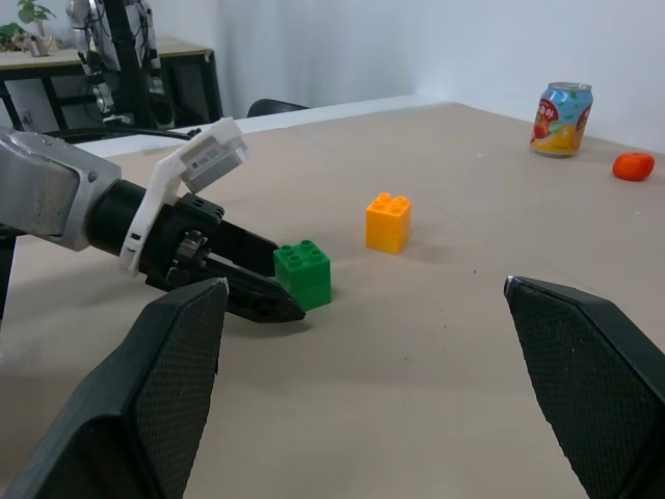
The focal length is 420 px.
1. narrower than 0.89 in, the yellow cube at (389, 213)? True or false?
false
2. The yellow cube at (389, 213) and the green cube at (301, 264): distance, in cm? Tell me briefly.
The yellow cube at (389, 213) and the green cube at (301, 264) are 9.7 cm apart.
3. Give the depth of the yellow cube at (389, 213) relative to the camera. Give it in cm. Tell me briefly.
The yellow cube at (389, 213) has a depth from the camera of 32.8 cm.
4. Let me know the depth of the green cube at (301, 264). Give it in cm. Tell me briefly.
The green cube at (301, 264) has a depth from the camera of 26.7 cm.
